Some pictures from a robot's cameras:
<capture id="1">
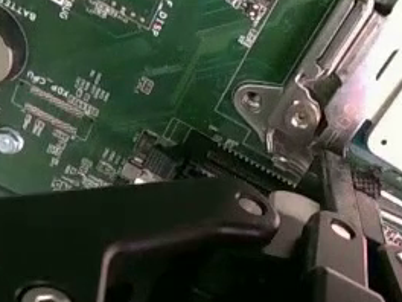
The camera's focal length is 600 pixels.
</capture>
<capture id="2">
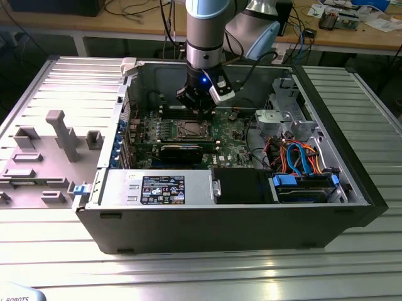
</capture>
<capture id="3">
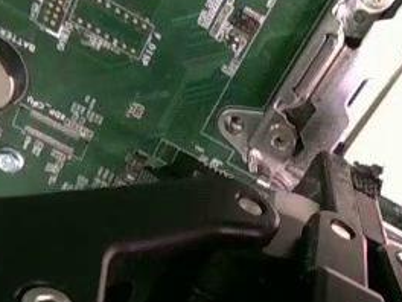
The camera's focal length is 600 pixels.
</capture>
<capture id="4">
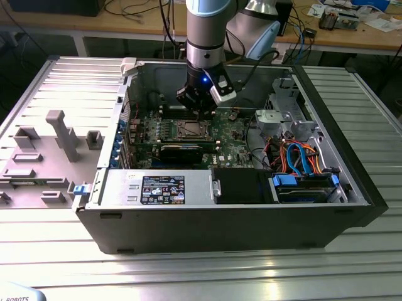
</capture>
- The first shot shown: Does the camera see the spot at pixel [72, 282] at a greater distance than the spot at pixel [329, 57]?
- no
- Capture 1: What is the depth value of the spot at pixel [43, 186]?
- Seen from the camera, the spot at pixel [43, 186] lies at a depth of 18.5 centimeters.
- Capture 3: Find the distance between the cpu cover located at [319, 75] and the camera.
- The z-distance from the camera to the cpu cover located at [319, 75] is 15.4 centimeters.
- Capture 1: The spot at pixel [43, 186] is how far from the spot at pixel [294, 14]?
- A straight line from the spot at pixel [294, 14] to the spot at pixel [43, 186] would be 8.9 centimeters long.
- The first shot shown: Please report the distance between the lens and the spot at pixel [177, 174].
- Measured from the camera, the spot at pixel [177, 174] is 15.5 centimeters away.
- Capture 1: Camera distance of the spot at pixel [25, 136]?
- The spot at pixel [25, 136] has a depth from the camera of 17.8 centimeters.
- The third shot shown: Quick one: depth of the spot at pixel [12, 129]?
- The spot at pixel [12, 129] has a depth from the camera of 18.7 centimeters.
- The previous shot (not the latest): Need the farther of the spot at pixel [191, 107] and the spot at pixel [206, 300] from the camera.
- Between the spot at pixel [191, 107] and the spot at pixel [206, 300], the greater distance from the camera belongs to the spot at pixel [191, 107].
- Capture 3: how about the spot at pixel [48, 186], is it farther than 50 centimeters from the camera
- no
